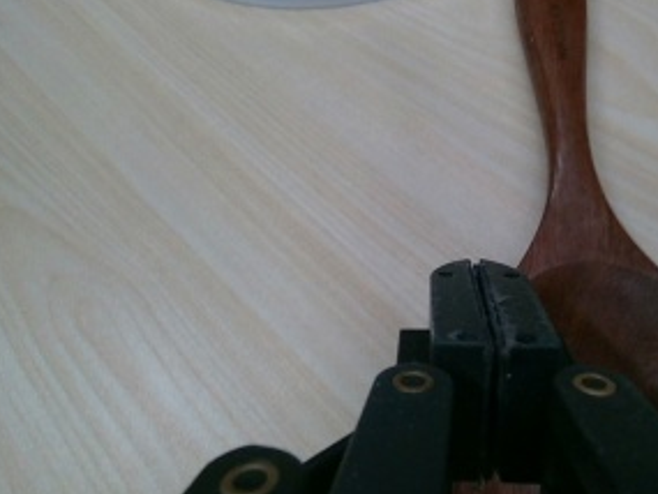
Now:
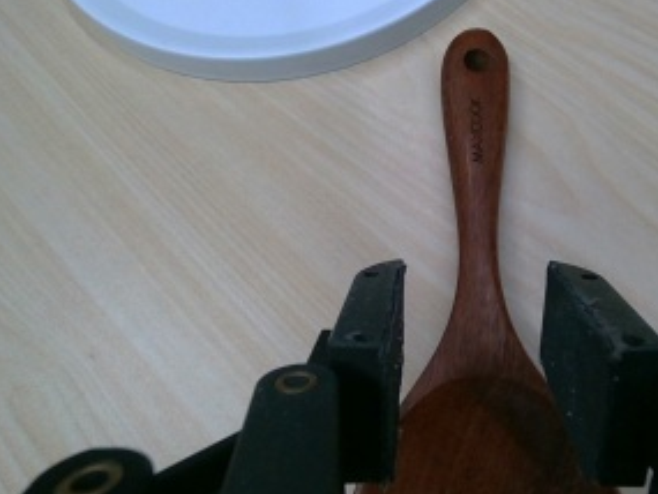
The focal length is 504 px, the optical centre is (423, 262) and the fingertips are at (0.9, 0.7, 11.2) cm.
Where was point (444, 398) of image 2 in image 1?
[547, 285]
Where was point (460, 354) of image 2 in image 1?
[561, 241]
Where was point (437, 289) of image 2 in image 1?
[523, 193]
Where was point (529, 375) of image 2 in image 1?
[638, 260]
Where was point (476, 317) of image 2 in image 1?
[576, 204]
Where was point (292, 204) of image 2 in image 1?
[362, 117]
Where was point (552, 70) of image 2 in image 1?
out of view
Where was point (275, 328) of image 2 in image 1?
[351, 237]
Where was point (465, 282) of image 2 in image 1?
[557, 176]
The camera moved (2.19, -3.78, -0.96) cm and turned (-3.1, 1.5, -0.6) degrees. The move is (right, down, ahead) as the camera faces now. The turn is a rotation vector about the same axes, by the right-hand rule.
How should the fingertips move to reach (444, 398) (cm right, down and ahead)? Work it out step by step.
In image 1: (547, 285)
Lens distortion: small
Corrected for the turn = (547, 285) rotated by (3.1, -1.5, 0.6) degrees = (533, 259)
Parallax in y = 259 − 398 = -139 px
Pixels from centre = 259 − 262 = -3 px
Depth = (focal length × move down − pixels from centre × move ahead) / parallax = (504 × (-3.78) − (-3) × (-0.96)) / (-139) = (-1905.12 − 2.88) / (-139) = -1908 / (-139) = 13.7 cm
Right of the camera = (x − centre x) × depth / focal length = (444 − 423) × 13.7 / 504 = 0.6 cm
Down from the camera = (y − centre y) × depth / focal length = (398 − 262) × 13.7 / 504 = 3.7 cm
From the fingertips = (right, down, depth) − fingertips = (0.6, 3.7, 13.7) − (0.9, 0.7, 11.2) = (-0.3, 3.0, 2.5) cm
If I closed now, would that point be between the fingertips? no
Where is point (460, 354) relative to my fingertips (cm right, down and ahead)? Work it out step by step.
In image 1: (561, 241)
Lens distortion: small
Corrected for the turn = (561, 241) rotated by (3.1, -1.5, 0.6) degrees = (548, 215)
Parallax in y = 215 − 354 = -139 px
Pixels from centre = 215 − 262 = -47 px
Depth = (focal length × move down − pixels from centre × move ahead) / parallax = (504 × (-3.78) − (-47) × (-0.96)) / (-139) = (-1905.12 − 45.12) / (-139) = -1950.24 / (-139) = 14.0 cm
Right of the camera = (x − centre x) × depth / focal length = (460 − 423) × 14.0 / 504 = 1.0 cm
Down from the camera = (y − centre y) × depth / focal length = (354 − 262) × 14.0 / 504 = 2.6 cm
From the fingertips = (right, down, depth) − fingertips = (1.0, 2.6, 14.0) − (0.9, 0.7, 11.2) = (0.1, 1.9, 2.8) cm
If I closed now, would that point be between the fingertips? no
